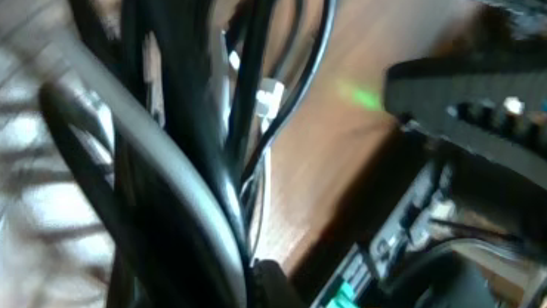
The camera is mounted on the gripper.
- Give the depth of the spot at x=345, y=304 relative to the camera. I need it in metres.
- Depth: 0.328 metres.
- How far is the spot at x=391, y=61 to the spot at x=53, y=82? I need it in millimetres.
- Somewhere around 213 millimetres.
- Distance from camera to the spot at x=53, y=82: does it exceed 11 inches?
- nope
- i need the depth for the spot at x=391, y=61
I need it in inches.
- The spot at x=391, y=61 sits about 11.7 inches away.
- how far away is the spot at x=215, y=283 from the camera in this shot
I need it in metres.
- Around 0.082 metres.
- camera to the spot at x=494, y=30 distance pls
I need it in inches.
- 14.7 inches, roughly.
